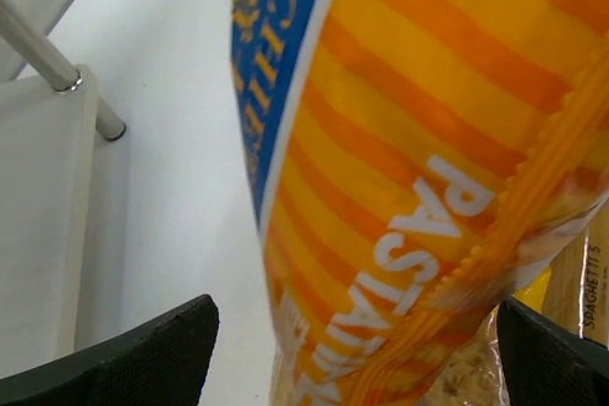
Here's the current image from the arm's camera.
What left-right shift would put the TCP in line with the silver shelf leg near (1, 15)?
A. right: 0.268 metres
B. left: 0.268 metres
B
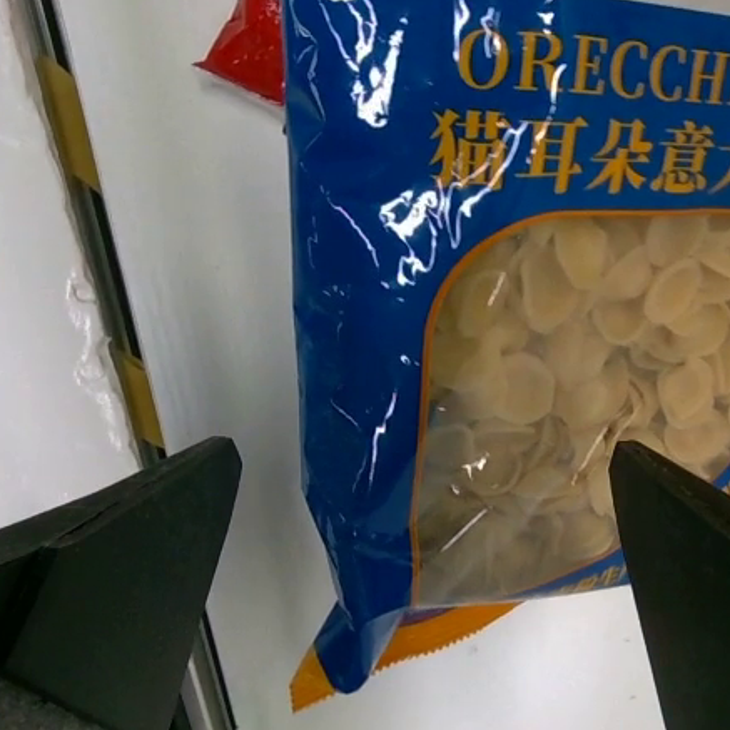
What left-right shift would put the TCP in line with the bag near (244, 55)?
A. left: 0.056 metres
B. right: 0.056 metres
A
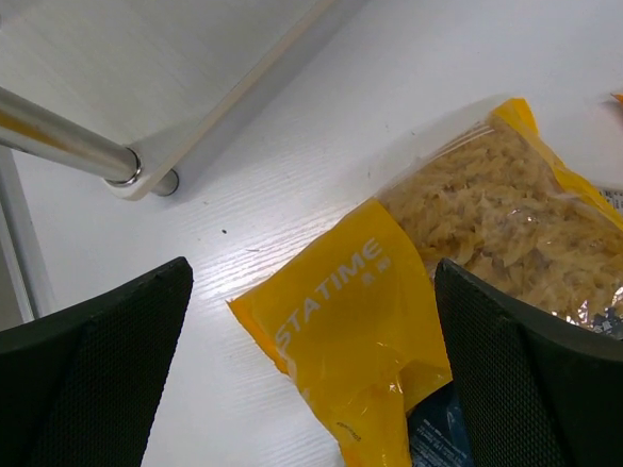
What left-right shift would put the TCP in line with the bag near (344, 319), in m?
Right: 0.016 metres.
